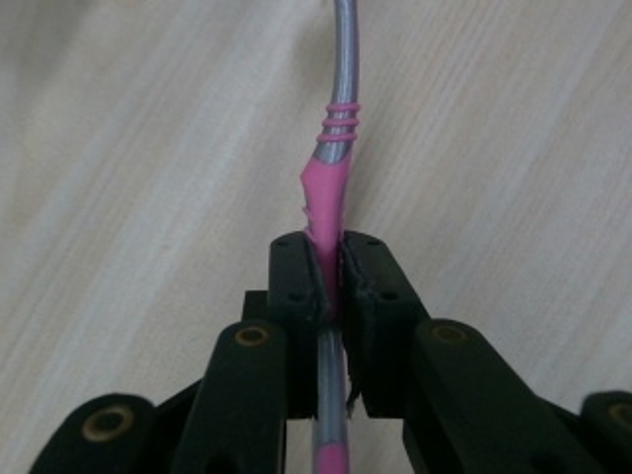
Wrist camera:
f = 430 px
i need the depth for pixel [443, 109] I'd estimate 13.3 cm.
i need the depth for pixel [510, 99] I'd estimate 13.3 cm.
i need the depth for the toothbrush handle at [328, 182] I'd estimate 9.8 cm.
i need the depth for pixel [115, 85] I'd estimate 13.4 cm.
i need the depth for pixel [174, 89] I'd estimate 13.4 cm.
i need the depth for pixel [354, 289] I'd estimate 8.5 cm.
